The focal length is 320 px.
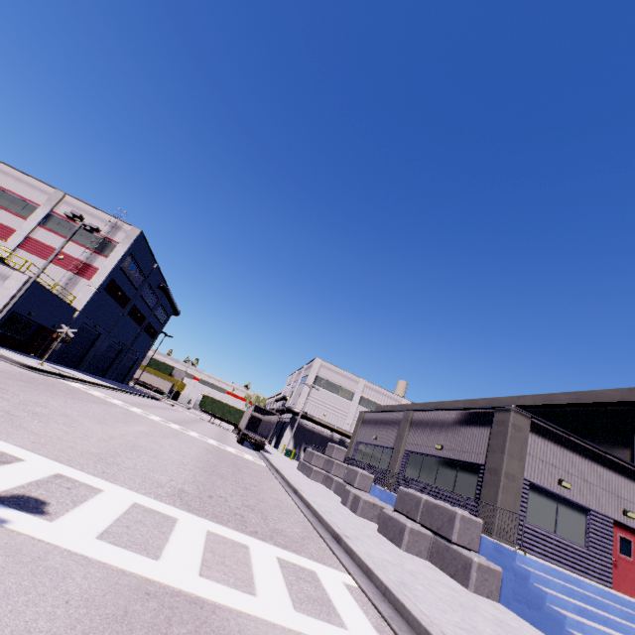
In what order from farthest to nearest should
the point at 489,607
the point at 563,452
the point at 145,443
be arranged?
the point at 563,452, the point at 145,443, the point at 489,607

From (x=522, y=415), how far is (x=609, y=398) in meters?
8.16

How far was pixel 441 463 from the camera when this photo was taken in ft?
53.7

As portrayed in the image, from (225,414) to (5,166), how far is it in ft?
129

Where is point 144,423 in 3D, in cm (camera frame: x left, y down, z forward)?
(917, 560, 1681)

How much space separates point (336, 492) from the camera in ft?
64.4

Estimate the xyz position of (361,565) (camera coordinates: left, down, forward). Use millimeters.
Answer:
(-1005, 5634, 7227)

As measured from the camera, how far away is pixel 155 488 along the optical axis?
6957 mm

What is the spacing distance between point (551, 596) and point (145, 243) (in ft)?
132

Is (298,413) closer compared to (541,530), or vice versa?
(541,530)

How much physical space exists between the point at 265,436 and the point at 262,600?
105 feet

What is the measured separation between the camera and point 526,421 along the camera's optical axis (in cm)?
1334

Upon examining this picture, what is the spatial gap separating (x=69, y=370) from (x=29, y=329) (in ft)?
16.1

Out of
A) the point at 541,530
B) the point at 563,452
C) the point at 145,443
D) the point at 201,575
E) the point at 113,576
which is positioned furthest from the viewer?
the point at 563,452

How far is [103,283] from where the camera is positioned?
30.9m

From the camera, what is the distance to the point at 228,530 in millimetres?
6340

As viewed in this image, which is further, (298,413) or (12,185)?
(298,413)

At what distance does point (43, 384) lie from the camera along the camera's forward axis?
15.1 metres

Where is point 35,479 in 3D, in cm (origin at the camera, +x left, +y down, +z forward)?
(438, 252, 493)

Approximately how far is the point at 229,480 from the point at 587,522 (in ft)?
47.7

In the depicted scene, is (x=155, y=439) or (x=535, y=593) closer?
(x=535, y=593)

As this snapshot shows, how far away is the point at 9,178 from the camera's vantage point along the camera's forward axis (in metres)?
31.3

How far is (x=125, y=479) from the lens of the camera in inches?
264
